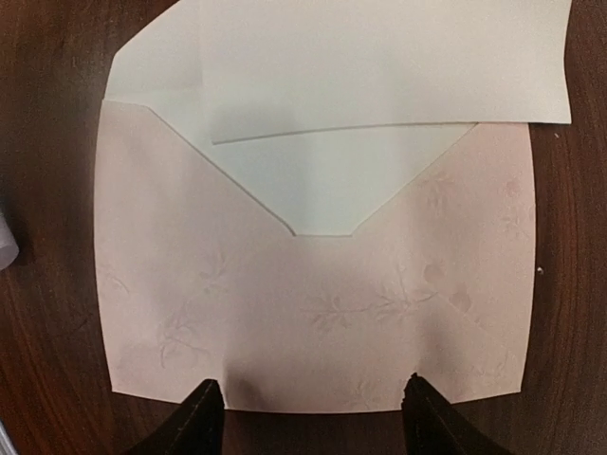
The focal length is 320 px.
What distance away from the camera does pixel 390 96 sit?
0.325 feet

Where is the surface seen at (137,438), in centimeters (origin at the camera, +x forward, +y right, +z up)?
(9.9, -7.1, -8.8)

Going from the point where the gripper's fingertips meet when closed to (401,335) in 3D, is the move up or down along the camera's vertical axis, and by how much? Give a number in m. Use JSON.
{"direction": "up", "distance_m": 0.018}

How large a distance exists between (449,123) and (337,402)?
0.343ft

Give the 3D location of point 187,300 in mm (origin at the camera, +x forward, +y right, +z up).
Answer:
(99, -40, -24)

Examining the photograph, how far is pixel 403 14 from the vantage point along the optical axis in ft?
0.324

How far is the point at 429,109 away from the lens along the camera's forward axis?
0.100 metres

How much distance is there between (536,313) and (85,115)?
0.191 meters

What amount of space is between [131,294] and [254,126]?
2.79 inches

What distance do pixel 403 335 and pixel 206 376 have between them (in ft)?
0.227

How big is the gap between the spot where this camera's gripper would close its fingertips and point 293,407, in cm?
1.4

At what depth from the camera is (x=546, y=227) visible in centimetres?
10.2

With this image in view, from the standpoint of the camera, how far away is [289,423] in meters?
0.101

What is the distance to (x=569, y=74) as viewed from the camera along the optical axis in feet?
0.333

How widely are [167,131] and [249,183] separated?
0.034m

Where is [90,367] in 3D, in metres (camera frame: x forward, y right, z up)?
(0.098, -0.086, -0.056)

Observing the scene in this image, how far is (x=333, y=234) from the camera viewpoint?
0.100 meters

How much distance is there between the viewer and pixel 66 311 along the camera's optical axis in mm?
98

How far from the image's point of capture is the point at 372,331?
0.331 ft

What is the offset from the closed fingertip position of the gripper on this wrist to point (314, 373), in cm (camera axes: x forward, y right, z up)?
(0.8, 0.0, 0.5)

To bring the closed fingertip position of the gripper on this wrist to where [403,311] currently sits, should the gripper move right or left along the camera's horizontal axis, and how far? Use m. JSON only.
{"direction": "right", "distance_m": 0.030}

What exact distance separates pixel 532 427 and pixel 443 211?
11.6 centimetres
